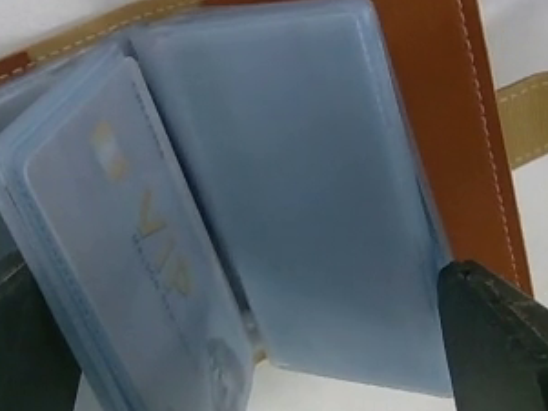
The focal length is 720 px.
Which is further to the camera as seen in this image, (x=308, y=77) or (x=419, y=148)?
(x=419, y=148)

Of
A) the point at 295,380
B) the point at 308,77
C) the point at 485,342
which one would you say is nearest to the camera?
the point at 485,342

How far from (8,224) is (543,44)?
186 millimetres

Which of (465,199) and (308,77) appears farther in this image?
(465,199)

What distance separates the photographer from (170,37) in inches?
5.68

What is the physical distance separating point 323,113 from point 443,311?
0.048 metres

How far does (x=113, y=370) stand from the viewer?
0.126 metres

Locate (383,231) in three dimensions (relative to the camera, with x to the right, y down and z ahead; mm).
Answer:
(22, 5, 145)

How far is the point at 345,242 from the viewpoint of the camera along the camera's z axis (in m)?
0.151

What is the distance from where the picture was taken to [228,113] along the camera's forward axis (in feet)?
0.482

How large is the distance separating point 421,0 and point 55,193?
81mm

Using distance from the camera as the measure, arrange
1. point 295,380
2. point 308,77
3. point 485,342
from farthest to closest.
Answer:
point 295,380
point 308,77
point 485,342

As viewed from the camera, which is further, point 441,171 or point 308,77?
point 441,171

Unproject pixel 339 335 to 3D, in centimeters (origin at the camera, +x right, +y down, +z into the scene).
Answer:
(1.5, 3.0, 16.7)

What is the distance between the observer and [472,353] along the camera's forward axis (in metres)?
0.123

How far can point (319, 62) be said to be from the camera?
13.2 centimetres

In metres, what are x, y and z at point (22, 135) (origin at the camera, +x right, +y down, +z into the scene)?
(-0.041, -0.011, 0.117)

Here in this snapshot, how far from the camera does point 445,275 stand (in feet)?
0.477

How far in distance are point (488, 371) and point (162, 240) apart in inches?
2.74

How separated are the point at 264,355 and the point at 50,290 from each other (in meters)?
0.080

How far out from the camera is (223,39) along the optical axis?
13.9 centimetres

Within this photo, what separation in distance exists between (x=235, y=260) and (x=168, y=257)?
0.93 inches

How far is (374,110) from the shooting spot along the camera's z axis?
132 millimetres
